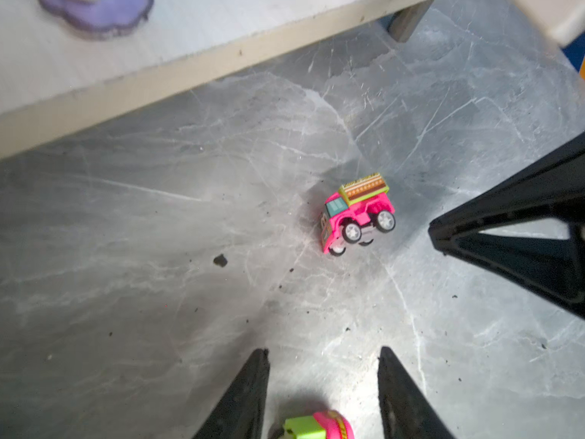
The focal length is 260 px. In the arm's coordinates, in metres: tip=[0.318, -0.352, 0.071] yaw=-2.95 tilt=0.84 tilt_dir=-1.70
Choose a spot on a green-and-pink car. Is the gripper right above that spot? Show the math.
Green-and-pink car: pixel (316, 429)
Spot straight below the gripper: (288, 344)
Gap right in the picture ≈ 0.010 m
Gap up in the picture ≈ -0.032 m
Picture right, in the arm's axes = (cos(yaw), sin(yaw)) = (cos(-2.95), sin(-2.95)) = (-0.982, -0.190)
Picture up, in the arm's axes = (-sin(yaw), cos(yaw)) = (0.190, -0.982)
Move = gap right × picture right + gap up × picture up = 0.010 × (-0.982, -0.190) + (-0.032) × (0.190, -0.982) = (-0.016, 0.030) m
New position = tip + move = (0.318, -0.352) + (-0.016, 0.030) = (0.302, -0.322) m
Length of the move = √((-0.016)² + 0.030²) = 0.034 m
Lined up (within 0.02 m)? 0.034 ≥ 0.02, so no
